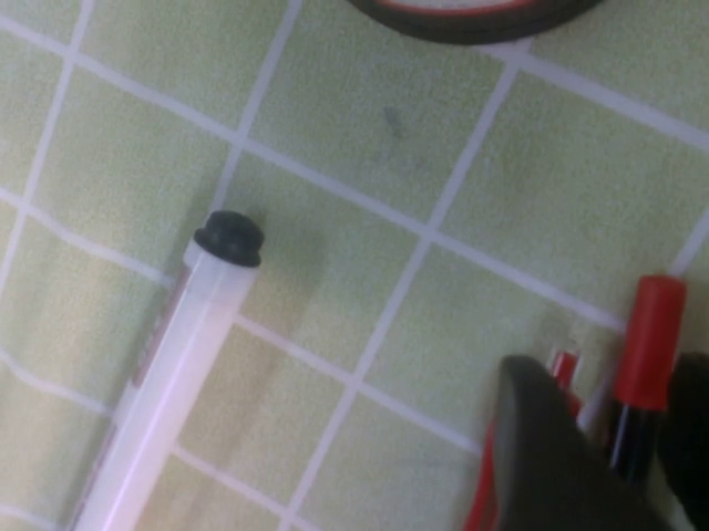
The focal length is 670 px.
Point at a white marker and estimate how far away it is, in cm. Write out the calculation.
Pixel: (167, 366)
Edges: (142, 366), (200, 389)
Size in pixels = sqrt((200 - 142)**2 + (389 - 366)**2) = 62 px
Physical size ~ 1.5 cm
Depth = focal length * physical size / size in pixels = 670 * 1.5 / 62 = 16.2 cm
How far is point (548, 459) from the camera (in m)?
0.078
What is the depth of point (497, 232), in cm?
14.7
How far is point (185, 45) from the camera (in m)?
0.156
